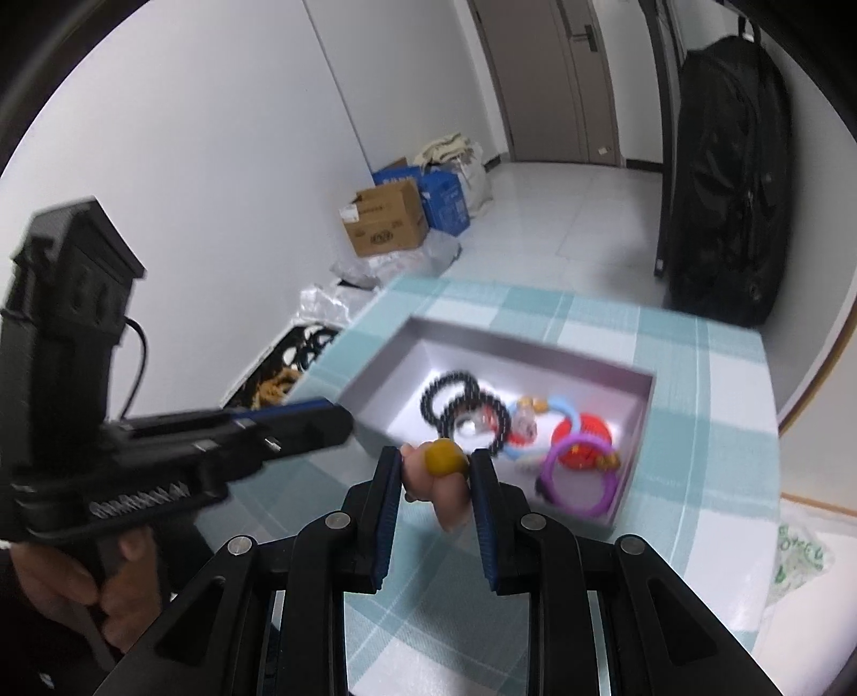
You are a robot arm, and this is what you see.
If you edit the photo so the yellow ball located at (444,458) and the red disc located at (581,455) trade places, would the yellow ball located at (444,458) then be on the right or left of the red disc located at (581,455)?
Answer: Right
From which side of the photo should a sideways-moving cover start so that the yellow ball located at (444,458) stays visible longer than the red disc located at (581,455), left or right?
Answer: Right
